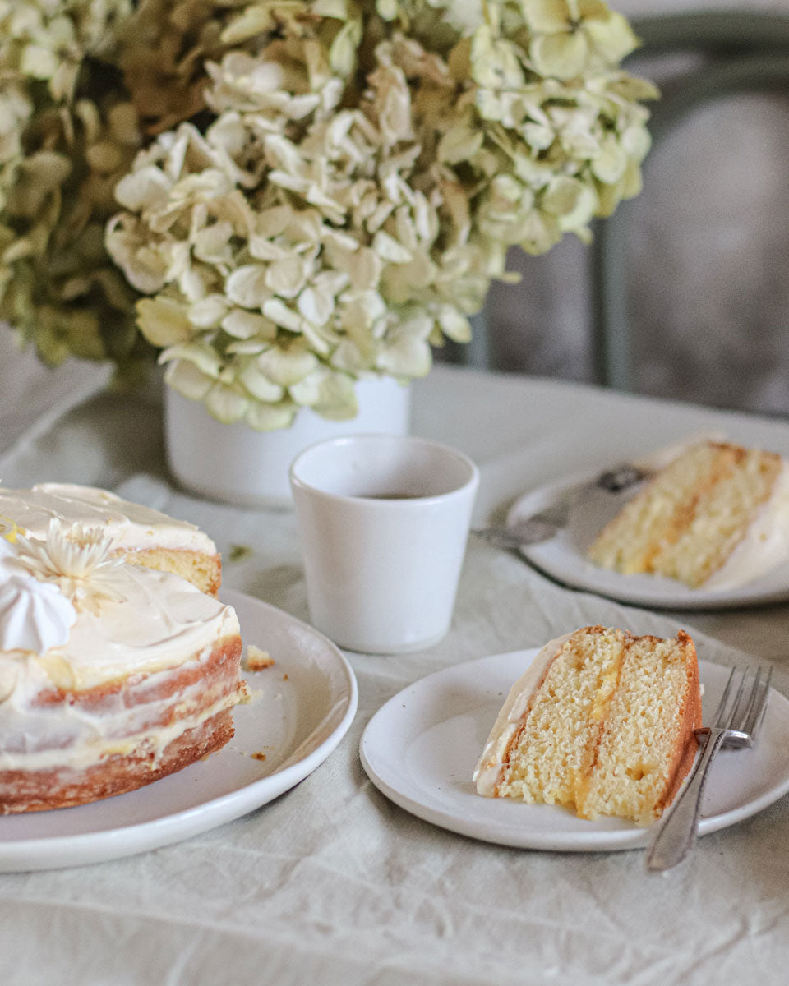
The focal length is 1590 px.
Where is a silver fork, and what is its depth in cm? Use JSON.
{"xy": [711, 740], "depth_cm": 59.7}
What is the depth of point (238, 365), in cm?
76.0
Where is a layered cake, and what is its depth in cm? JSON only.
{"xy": [597, 725], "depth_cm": 61.7}
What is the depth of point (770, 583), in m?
0.761
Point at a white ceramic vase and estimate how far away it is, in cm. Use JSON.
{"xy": [265, 452], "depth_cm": 84.5}
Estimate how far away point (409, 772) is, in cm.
60.1
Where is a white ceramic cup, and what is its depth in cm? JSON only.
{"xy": [383, 537], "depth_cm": 68.7}
